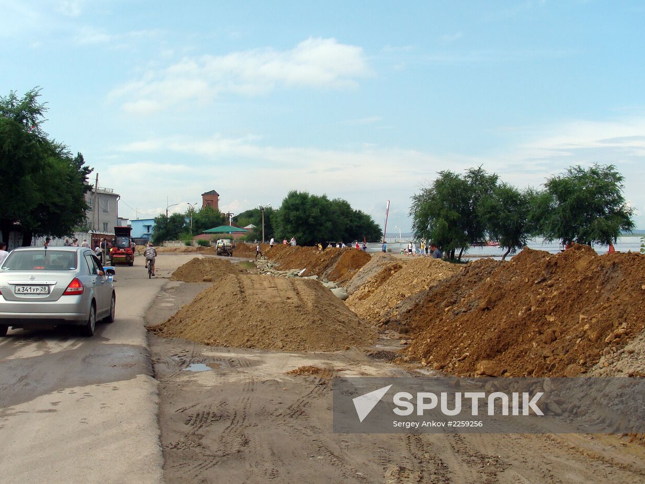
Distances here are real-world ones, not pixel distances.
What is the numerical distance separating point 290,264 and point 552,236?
19996mm

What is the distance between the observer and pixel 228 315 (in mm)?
12250

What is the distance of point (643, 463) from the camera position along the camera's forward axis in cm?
528

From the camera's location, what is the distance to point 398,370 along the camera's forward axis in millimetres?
9472

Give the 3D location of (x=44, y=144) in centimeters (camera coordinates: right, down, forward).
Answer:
(-1323, -463, 2809)

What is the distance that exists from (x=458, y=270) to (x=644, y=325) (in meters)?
10.5

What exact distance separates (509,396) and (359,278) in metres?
17.6

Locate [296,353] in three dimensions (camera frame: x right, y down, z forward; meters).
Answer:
(-0.45, 1.97, 10.54)

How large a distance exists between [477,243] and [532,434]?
4859 centimetres

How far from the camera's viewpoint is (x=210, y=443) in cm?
549

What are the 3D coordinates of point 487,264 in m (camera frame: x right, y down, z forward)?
(4.19, 0.58, 15.29)

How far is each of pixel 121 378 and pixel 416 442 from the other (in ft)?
13.7

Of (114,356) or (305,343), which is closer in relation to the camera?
(114,356)

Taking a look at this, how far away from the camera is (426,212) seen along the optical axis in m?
52.6

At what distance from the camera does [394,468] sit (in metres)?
4.99

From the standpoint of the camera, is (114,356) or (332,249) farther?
(332,249)

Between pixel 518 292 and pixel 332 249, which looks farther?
pixel 332 249

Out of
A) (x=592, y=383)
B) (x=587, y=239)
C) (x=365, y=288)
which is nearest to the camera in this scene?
(x=592, y=383)

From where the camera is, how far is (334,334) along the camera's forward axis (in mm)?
11604

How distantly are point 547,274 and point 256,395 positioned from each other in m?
6.01

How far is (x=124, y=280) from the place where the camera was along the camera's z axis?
2984 cm

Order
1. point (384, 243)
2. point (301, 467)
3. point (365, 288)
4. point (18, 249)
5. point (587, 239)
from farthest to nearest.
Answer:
point (384, 243) > point (587, 239) > point (365, 288) > point (18, 249) > point (301, 467)

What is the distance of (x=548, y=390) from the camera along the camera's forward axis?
7297 millimetres
